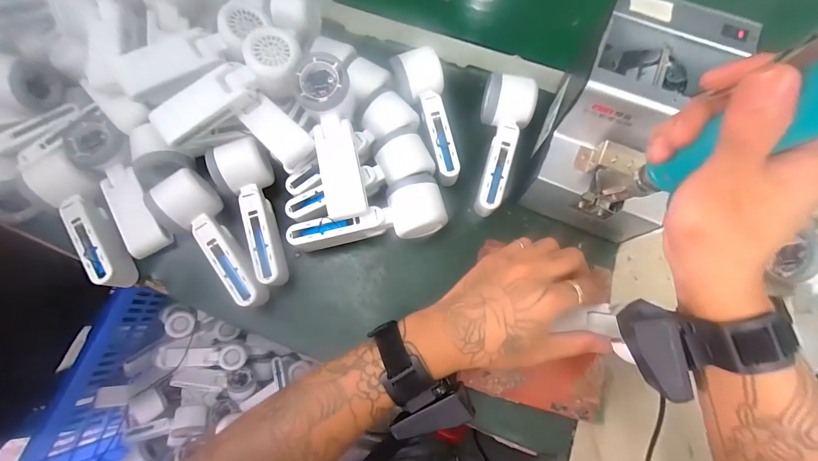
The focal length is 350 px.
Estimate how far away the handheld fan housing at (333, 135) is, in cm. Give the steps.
Opposite edges: (314, 52), (353, 217)
Actual size ≈ 17.9 cm
Apparent size = √((353 − 314)² + (217 − 52)²) = 170 px
Distance from the camera = focal length × actual size ÷ apparent size = 350 × 17.9 ÷ 170 = 36.9 cm
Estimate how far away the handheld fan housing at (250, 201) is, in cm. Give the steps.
Opposite edges: (227, 142), (286, 281)
Actual size ≈ 16.3 cm
Apparent size = √((286 − 227)² + (281 − 142)²) = 151 px
Distance from the camera = focal length × actual size ÷ apparent size = 350 × 16.3 ÷ 151 = 37.8 cm
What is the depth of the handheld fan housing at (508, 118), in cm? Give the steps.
Opposite edges: (516, 75), (480, 216)
Actual size ≈ 16.3 cm
Apparent size = √((516 − 480)² + (216 − 75)²) = 146 px
Distance from the camera = focal length × actual size ÷ apparent size = 350 × 16.3 ÷ 146 = 39.1 cm
